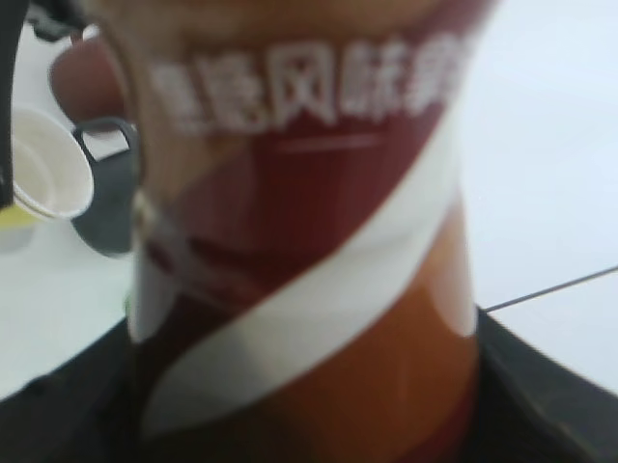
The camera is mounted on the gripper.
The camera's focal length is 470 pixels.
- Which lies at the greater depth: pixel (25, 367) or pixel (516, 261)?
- Pixel (516, 261).
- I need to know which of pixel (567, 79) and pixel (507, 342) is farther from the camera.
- Pixel (567, 79).
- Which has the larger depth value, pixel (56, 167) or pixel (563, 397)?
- Pixel (56, 167).
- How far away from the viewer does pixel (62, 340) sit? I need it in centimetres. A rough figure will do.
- 32 centimetres.
